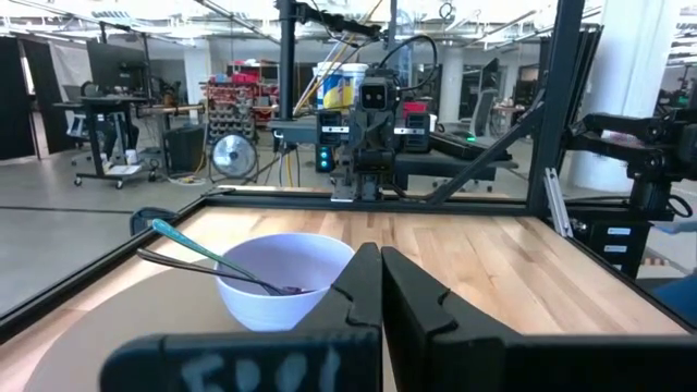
[INFO] pixel <558, 215> camera distance (centimeters): 50.9
[INFO] est. distance pixel <29, 47> to pixel <289, 225> (centimeters): 473.1
[INFO] depth reading for pixel <266, 35> (centimeters): 361.4
[INFO] depth reading for pixel <379, 323> (centimeters): 6.3
[INFO] closest to lens, pixel <289, 225> or pixel <146, 317>: pixel <146, 317>
